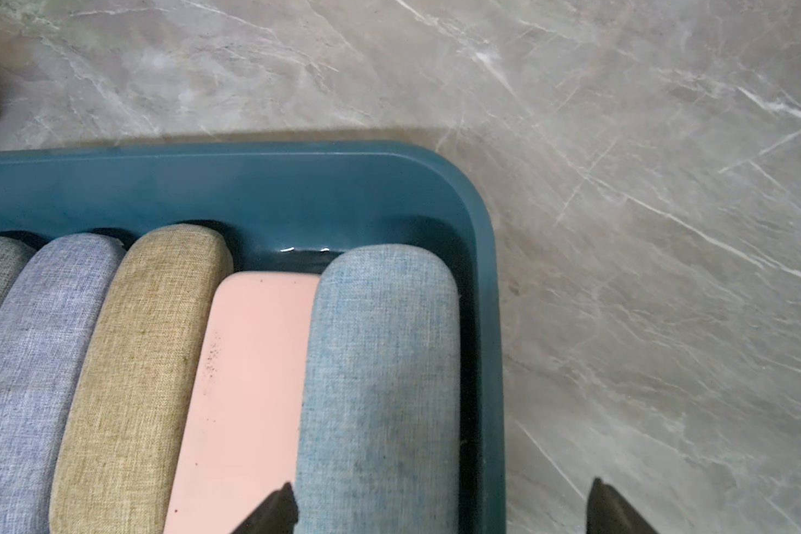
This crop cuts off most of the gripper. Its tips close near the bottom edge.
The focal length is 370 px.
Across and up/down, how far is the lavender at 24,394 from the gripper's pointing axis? Left by 20.6 centimetres, then down by 3.3 centimetres.
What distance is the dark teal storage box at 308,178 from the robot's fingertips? 15.1 centimetres.
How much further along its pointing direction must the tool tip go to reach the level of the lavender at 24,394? 8.1 centimetres.
